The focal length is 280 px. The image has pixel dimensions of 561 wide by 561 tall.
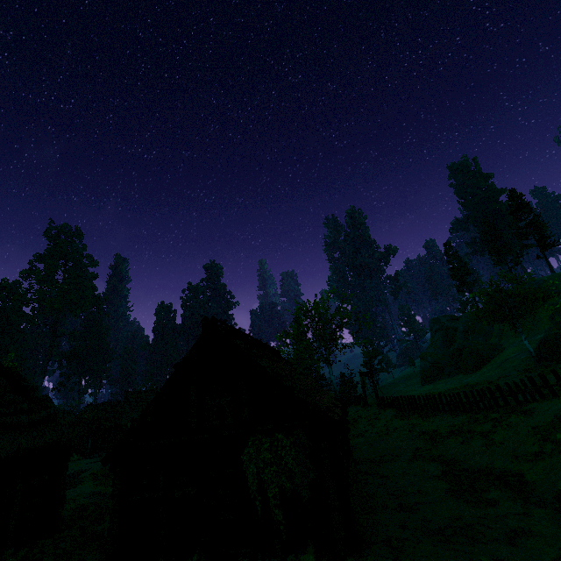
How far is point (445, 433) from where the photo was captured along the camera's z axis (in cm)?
1747

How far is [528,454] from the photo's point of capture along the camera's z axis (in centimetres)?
1184

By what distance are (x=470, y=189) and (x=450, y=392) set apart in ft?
222

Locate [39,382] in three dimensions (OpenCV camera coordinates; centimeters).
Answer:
(-5521, 2335, 6412)

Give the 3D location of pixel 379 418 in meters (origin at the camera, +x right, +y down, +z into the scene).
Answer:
(8.91, 12.47, 25.34)

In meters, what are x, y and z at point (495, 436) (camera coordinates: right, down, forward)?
(11.02, 7.96, 14.36)

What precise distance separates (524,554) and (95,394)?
298ft

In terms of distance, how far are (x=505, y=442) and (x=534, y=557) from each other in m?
7.91

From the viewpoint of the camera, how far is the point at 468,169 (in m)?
76.2

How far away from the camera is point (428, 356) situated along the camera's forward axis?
48.4 m

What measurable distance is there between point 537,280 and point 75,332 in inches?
3870

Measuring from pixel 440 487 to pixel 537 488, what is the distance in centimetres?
331

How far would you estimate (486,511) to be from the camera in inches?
372

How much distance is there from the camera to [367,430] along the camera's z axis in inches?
941

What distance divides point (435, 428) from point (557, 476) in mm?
9130

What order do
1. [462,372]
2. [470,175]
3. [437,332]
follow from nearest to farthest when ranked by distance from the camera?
[462,372]
[437,332]
[470,175]

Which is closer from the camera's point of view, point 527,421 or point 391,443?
point 527,421

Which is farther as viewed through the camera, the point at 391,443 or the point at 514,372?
the point at 514,372

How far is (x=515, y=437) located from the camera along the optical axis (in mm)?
13125

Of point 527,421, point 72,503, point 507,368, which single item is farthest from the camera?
point 507,368

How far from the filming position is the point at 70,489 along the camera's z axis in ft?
61.1

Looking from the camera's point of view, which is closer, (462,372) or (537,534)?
(537,534)

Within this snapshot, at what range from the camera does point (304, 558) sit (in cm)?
805
